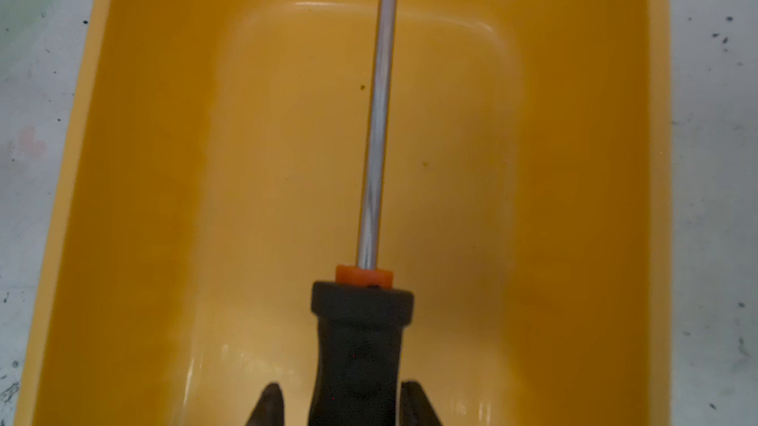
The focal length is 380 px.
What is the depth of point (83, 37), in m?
0.19
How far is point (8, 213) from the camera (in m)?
0.18
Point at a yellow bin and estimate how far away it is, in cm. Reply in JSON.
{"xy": [208, 201], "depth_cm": 16.3}
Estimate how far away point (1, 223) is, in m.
0.18
